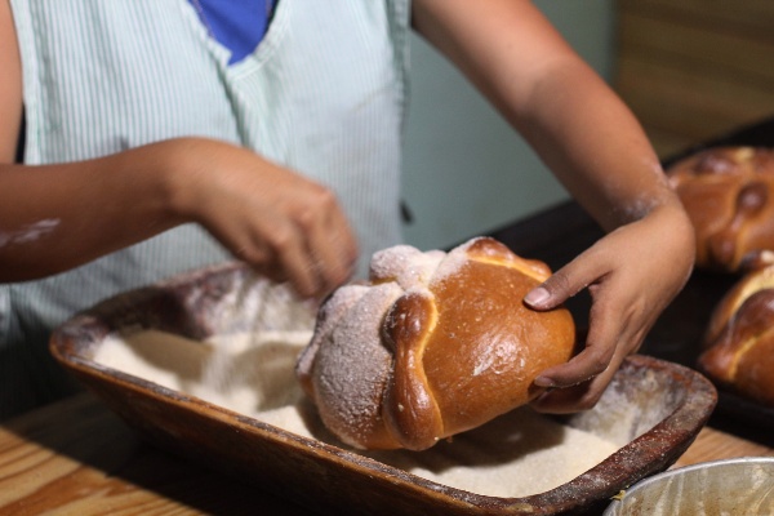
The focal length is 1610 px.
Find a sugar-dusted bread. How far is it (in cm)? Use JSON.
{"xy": [431, 346], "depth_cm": 93.9}
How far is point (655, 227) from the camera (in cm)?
103.1
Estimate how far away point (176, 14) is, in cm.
120.1
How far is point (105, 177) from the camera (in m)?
0.96
